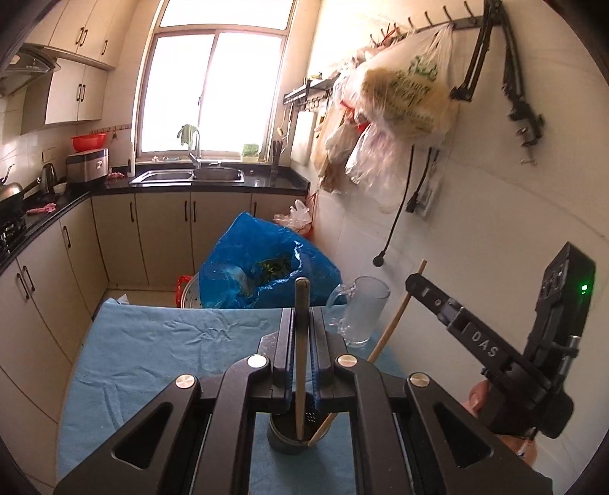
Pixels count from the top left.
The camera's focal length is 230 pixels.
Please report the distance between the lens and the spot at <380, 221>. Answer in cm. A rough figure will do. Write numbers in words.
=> Seventy-three centimetres
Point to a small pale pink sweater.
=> Not in frame
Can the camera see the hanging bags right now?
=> Yes
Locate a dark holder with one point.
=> <289, 438>
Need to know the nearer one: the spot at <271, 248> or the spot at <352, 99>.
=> The spot at <352, 99>
